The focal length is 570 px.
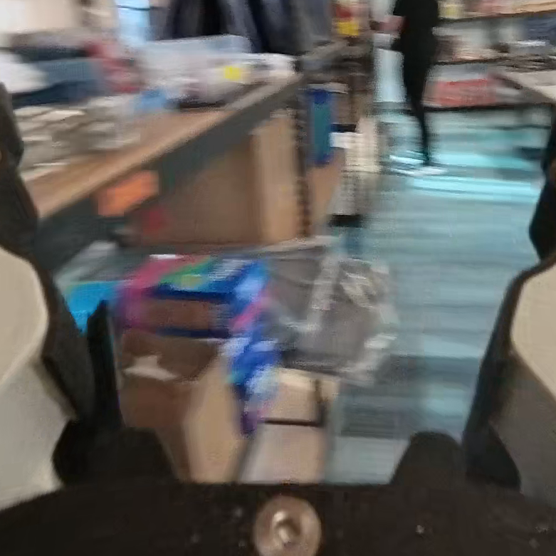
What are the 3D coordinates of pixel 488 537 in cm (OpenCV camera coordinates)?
(1.8, 2.1, 5.7)

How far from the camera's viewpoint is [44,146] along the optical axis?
0.518m

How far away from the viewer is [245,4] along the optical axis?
1432mm

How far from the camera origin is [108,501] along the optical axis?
0.192 ft

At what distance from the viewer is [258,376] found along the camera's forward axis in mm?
1021

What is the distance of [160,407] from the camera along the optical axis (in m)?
0.852

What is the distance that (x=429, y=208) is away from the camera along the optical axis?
3.785 meters

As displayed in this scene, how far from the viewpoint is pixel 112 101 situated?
65.2cm

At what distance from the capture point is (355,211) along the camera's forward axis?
12.166 ft

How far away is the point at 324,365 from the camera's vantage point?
45.40 inches
